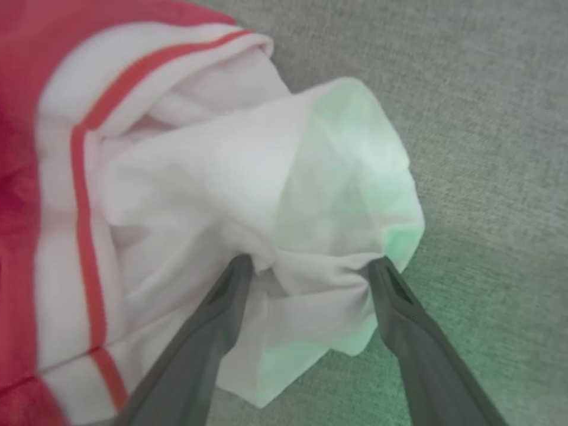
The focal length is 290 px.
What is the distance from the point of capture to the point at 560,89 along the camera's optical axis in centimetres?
9.0

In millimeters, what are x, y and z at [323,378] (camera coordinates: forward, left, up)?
(94, -13, -54)

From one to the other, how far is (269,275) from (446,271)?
5.7 cm

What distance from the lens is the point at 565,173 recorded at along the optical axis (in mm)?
88

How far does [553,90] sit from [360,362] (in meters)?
0.112

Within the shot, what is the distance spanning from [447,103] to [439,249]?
48 mm

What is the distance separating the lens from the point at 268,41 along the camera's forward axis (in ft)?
0.310

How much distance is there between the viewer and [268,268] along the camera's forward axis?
94mm

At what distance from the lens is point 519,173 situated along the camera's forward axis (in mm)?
90

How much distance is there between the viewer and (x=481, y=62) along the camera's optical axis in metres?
0.093

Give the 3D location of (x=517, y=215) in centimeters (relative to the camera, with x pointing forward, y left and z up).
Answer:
(8.9, -7.6, -0.1)

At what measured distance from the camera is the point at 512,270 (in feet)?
0.290

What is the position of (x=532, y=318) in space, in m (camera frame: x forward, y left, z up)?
(0.088, -0.080, -0.034)

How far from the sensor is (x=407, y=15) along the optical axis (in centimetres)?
9.6

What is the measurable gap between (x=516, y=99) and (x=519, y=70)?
0.010m

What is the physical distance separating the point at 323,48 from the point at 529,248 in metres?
0.094

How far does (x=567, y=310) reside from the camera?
87 mm

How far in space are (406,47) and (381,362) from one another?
0.344 ft
